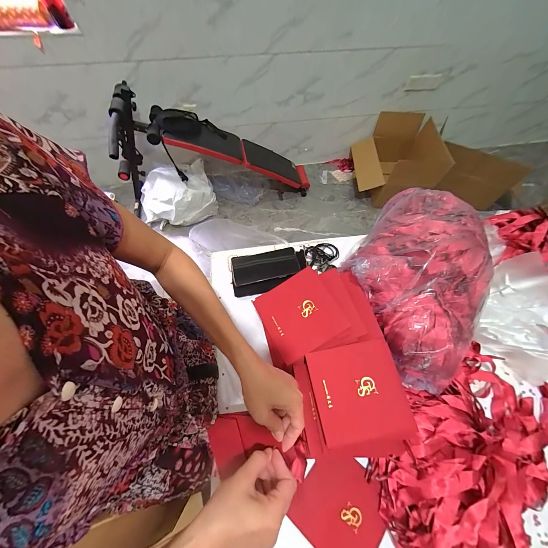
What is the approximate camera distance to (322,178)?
1858mm

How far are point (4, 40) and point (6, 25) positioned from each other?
0.07 meters

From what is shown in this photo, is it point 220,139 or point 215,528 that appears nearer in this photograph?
point 215,528

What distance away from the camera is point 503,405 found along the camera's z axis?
46.3 centimetres

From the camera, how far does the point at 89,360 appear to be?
7.30 inches

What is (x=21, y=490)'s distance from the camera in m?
0.15

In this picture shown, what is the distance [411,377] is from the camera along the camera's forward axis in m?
0.42

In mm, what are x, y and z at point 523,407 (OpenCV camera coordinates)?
(490, 262, 453)

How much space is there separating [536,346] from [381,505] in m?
0.42

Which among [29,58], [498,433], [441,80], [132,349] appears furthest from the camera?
[441,80]

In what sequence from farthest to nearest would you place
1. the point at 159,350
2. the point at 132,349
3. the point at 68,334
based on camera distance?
1. the point at 159,350
2. the point at 132,349
3. the point at 68,334

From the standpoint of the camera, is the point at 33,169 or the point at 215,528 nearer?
the point at 33,169

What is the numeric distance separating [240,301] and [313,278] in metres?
0.21

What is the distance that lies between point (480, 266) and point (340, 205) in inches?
57.35

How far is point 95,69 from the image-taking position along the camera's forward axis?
1.25 meters

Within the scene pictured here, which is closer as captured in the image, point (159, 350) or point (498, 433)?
point (159, 350)

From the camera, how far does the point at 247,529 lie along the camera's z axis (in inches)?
9.40

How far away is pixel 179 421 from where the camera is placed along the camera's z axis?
35.4cm

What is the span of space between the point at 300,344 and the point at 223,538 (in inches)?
9.96

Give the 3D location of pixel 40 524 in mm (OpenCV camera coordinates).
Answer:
(-156, 167, 154)

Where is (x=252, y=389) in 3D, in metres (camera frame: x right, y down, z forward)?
(-0.029, 0.152, 0.304)

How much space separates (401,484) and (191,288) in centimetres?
46.1

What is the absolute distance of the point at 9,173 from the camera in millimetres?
168
